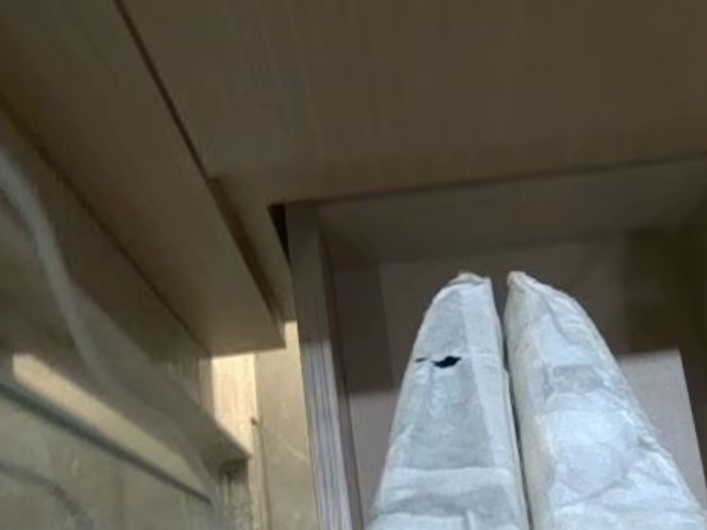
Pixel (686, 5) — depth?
approximately 367 millimeters
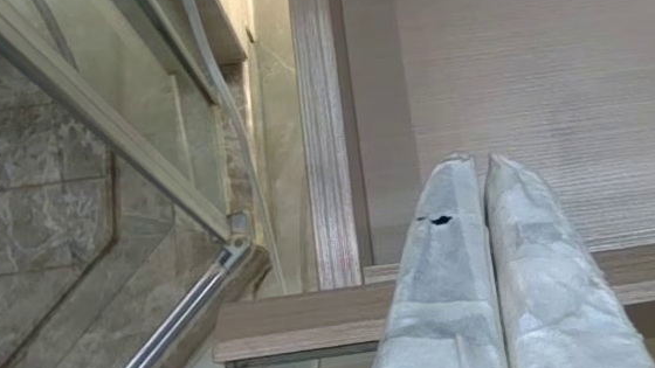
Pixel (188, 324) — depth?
approximately 603 millimeters
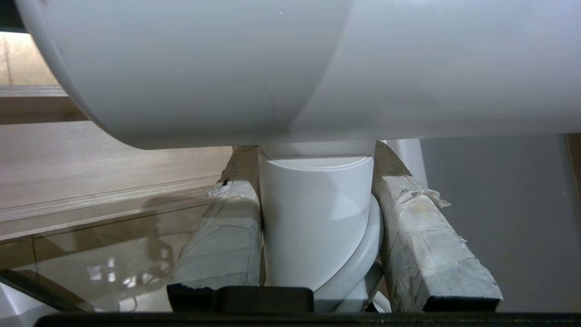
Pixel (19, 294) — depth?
approximately 514 millimeters
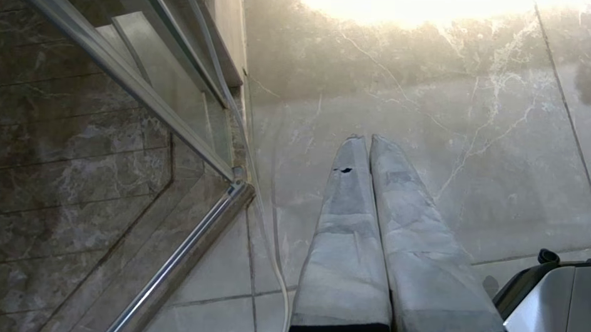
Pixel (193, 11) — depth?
approximately 489 millimeters
